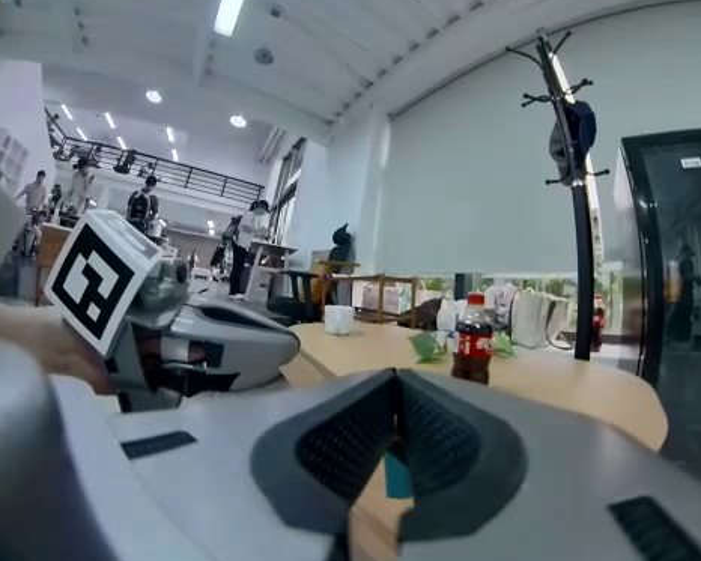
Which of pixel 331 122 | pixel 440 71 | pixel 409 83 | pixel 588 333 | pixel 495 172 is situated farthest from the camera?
pixel 331 122

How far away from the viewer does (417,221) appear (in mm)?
1753

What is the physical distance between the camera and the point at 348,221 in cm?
232.2

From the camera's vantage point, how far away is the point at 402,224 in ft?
6.255

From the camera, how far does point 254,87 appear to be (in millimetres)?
2391

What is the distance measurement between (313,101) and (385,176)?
5.397ft

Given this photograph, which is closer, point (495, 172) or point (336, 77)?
point (495, 172)

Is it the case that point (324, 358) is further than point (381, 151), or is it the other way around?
point (381, 151)

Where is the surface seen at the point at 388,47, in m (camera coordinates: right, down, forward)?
(0.255, -2.324, 1.583)

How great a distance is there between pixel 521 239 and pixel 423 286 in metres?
1.174

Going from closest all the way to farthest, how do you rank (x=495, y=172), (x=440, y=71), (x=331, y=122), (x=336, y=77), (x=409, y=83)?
(x=495, y=172)
(x=440, y=71)
(x=409, y=83)
(x=336, y=77)
(x=331, y=122)

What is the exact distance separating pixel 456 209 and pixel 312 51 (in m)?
2.311

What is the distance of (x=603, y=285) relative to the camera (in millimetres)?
702

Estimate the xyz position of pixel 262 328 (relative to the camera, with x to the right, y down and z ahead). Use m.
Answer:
(-0.069, 0.038, 0.178)

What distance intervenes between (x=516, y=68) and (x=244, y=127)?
308.37 inches

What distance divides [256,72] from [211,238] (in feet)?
20.451

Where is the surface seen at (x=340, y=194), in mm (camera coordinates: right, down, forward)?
(-137, -996, 2563)

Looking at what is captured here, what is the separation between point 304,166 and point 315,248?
6.803 ft

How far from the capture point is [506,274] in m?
1.106

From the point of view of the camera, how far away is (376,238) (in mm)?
2200

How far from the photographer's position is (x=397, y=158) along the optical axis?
205.8 cm

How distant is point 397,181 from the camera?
202.0 centimetres
